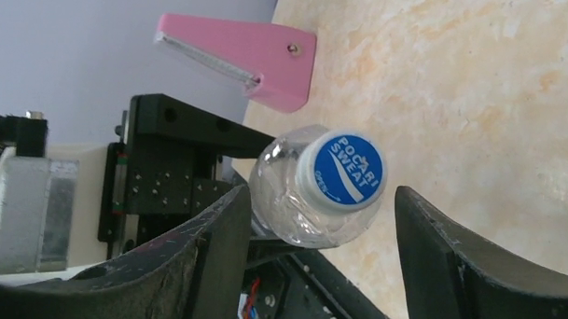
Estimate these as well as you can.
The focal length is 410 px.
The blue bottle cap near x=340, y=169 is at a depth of 5 inches.
